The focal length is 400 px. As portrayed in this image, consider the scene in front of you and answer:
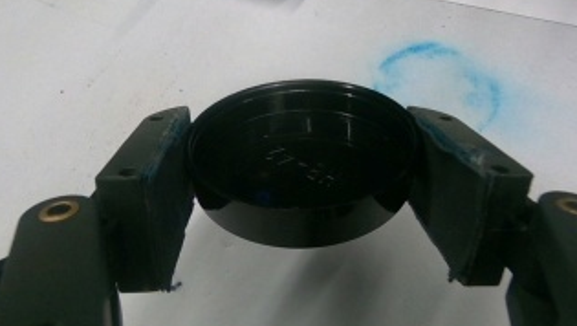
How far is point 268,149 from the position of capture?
0.099 meters

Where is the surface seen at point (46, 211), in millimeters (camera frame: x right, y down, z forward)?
(-40, 8, 65)

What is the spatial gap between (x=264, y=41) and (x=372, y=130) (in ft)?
0.359

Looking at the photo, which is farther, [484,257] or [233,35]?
[233,35]

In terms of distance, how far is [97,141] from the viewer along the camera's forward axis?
0.185m

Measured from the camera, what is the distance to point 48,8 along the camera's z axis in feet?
0.820

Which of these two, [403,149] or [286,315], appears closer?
[403,149]

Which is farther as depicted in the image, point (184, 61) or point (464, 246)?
point (184, 61)

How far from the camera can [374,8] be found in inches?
7.16

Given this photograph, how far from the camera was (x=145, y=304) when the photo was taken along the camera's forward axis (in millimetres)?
143

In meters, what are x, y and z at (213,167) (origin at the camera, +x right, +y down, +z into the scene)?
(-0.017, 0.001, 0.092)

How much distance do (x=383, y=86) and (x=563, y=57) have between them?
65 millimetres

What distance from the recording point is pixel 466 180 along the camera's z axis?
0.069m

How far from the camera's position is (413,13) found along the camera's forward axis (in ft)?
0.575

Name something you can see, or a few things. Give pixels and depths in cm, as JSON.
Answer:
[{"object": "round black lid", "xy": [303, 158], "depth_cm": 9.7}]

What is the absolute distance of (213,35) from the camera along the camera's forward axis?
7.86 inches

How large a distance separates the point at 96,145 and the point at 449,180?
0.164 metres

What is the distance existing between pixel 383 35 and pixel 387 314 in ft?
0.374
